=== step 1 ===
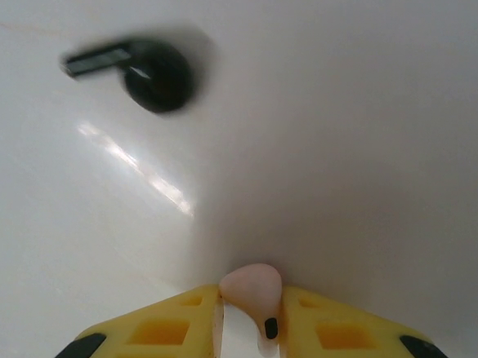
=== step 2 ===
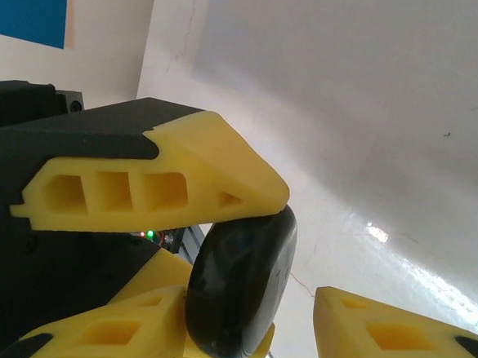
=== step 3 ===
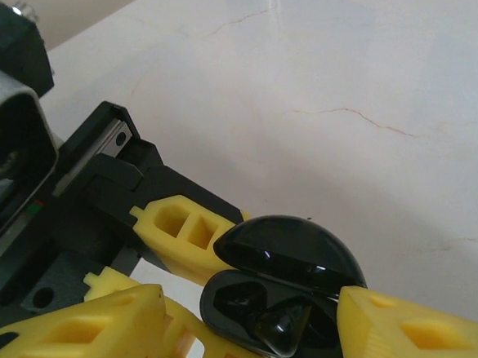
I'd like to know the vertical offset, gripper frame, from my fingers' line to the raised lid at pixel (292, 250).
up by 0.5 inches
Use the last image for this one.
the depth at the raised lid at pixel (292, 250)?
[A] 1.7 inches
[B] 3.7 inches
B
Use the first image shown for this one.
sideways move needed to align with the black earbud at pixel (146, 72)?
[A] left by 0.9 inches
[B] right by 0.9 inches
A
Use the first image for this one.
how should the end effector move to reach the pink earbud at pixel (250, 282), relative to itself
left by 0.0 inches, up by 0.5 inches and back by 0.2 inches
